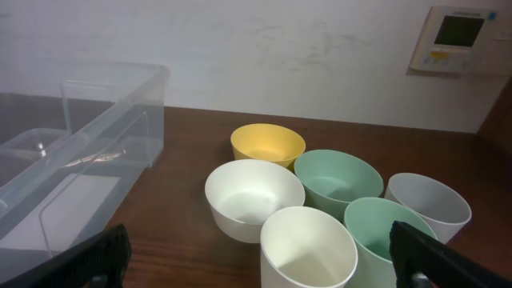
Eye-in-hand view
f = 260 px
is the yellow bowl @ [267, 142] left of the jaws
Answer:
no
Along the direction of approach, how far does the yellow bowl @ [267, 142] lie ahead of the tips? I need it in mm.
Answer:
358mm
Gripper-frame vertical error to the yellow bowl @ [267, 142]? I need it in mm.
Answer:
down by 124mm
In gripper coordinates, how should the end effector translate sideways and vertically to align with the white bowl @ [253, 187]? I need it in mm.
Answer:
left by 2mm / down by 137mm
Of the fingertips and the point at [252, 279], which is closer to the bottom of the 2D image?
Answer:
the point at [252, 279]
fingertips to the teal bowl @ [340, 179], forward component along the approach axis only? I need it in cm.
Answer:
27cm
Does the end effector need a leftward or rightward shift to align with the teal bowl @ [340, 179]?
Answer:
right
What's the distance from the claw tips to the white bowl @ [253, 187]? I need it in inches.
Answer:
11in
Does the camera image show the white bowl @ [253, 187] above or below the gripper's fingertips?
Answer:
above
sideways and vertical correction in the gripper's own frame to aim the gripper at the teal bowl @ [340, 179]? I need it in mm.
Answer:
right by 134mm / down by 149mm
